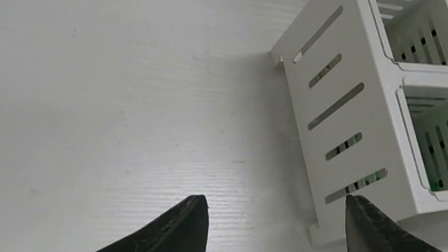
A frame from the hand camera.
Measured sideways from the fingers, the position of the white bin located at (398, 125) is 2.9in right.
The remaining forward travel before the fingers are even with the white bin is 4.5in.
